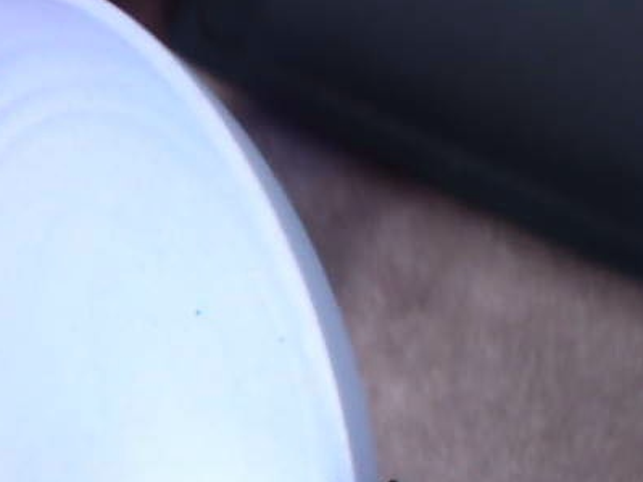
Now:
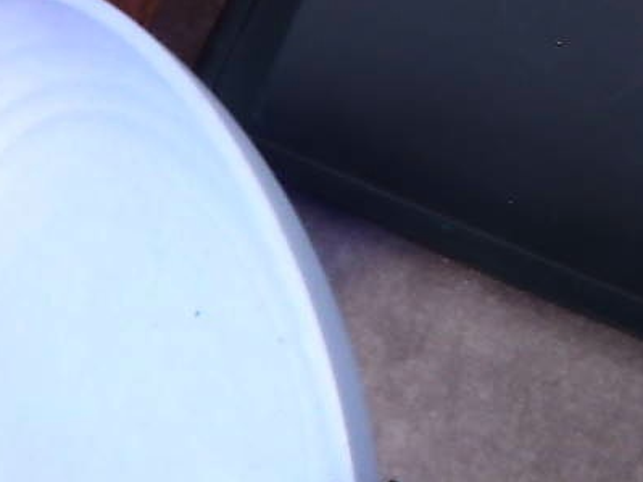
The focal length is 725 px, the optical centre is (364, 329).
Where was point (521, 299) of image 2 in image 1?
[537, 249]
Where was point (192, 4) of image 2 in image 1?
out of view
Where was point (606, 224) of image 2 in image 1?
[638, 168]
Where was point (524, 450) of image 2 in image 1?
[533, 416]
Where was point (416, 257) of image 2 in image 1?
[422, 199]
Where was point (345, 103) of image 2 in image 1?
[347, 21]
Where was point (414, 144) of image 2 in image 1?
[424, 70]
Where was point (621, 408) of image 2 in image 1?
out of view
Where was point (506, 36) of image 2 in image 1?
out of view
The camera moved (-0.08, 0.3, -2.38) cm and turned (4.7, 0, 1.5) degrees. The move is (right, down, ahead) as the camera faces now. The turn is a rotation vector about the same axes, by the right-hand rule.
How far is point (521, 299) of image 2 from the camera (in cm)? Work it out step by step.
Match in image 1: (537, 249)
Lens distortion: small
Without the rotation = (537, 249) rotated by (-4.7, 0, -1.5) degrees = (535, 304)
Shift in x = 535 - 521 = 14 px
Pixels from centre = 535 - 364 = 171 px
Depth = (focal length * move right - pixels from centre * move ahead) / shift = (725 * (-0.08) - 171 * (-2.38)) / 14 = (-58 - (-406.98)) / 14 = 348.98 / 14 = 24.9 cm
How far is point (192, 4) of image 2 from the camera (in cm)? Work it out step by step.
Match in image 1: out of view, so can't triangulate
Depth ~ 31.7 cm
